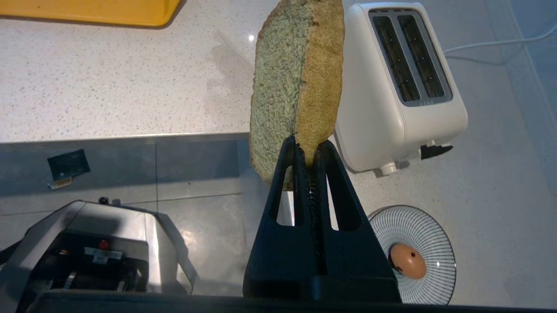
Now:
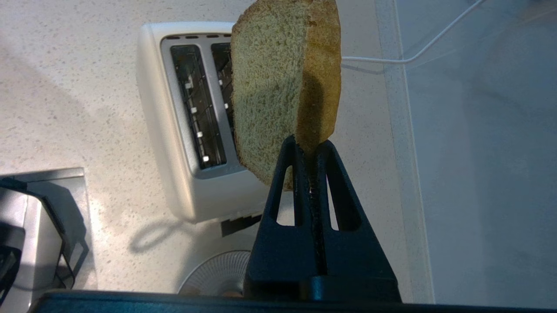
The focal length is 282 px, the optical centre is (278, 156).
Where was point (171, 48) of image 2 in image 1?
[373, 18]
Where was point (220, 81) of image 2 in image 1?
[407, 40]
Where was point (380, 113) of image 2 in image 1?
[506, 100]
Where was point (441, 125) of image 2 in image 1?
out of view
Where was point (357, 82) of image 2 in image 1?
[479, 73]
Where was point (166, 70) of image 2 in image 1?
[372, 32]
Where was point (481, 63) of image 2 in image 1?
out of view
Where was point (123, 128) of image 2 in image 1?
hidden
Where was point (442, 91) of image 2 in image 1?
out of view
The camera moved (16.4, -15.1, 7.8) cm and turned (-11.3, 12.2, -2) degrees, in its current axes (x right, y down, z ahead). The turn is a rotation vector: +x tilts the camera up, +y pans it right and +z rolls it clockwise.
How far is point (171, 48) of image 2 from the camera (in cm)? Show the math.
Same point in image 1: (373, 18)
Lens distortion: small
Without the rotation = (373, 18) rotated by (11.3, -12.2, 2) degrees = (323, -47)
Disparity in x = 323 − 171 = 152 px
Pixels from centre = 323 − 278 = 45 px
Depth = (focal length × move right − pixels from centre × move ahead) ÷ disparity = (282 × 16.4 − 45 × 7.8) ÷ 152 = (4624.8 − 351) ÷ 152 = 4273.8 ÷ 152 = 28.1 cm
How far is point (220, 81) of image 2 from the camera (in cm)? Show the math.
Same point in image 1: (407, 40)
Lens distortion: small
Without the rotation = (407, 40) rotated by (11.3, -12.2, 2) degrees = (354, -16)
Disparity in x = 354 − 220 = 134 px
Pixels from centre = 354 − 278 = 76 px
Depth = (focal length × move right − pixels from centre × move ahead) ÷ disparity = (282 × 16.4 − 76 × 7.8) ÷ 134 = (4624.8 − 592.8) ÷ 134 = 4032 ÷ 134 = 30.1 cm
